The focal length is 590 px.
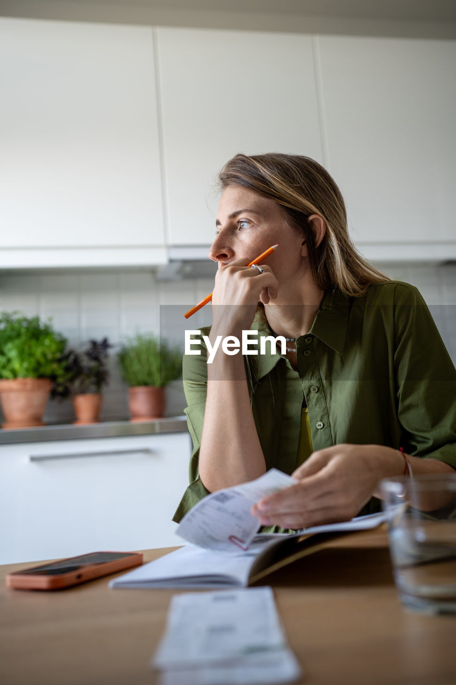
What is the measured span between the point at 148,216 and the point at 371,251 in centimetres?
94

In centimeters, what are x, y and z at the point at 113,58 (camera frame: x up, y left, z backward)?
(111, 45, -231)

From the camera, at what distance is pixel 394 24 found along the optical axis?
9.80 feet

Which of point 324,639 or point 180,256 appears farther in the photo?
point 180,256

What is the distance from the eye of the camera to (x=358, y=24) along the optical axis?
2.96 m

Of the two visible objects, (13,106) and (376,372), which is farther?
(13,106)

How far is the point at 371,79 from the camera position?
252cm

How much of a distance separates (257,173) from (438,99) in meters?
1.64

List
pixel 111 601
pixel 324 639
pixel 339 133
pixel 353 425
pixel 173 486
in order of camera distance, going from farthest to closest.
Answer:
pixel 339 133 → pixel 173 486 → pixel 353 425 → pixel 111 601 → pixel 324 639

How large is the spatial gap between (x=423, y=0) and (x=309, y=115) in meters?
1.03

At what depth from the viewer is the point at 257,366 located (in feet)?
4.13

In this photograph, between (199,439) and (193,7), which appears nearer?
(199,439)

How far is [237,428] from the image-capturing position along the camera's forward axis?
3.36 ft

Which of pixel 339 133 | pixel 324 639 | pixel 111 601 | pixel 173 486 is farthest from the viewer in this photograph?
pixel 339 133

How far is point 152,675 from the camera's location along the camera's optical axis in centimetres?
36

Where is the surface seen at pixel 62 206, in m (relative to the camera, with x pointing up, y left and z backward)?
(0.51, 0.63, -2.22)

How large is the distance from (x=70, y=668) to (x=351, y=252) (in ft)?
3.74

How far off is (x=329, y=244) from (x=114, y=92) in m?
1.38

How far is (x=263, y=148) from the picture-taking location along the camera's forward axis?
2.39m

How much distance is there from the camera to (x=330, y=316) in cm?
123

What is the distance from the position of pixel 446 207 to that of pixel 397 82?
581 millimetres

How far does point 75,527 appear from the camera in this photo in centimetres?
192

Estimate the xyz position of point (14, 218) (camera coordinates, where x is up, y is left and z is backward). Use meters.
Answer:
(0.46, 0.79, -2.19)
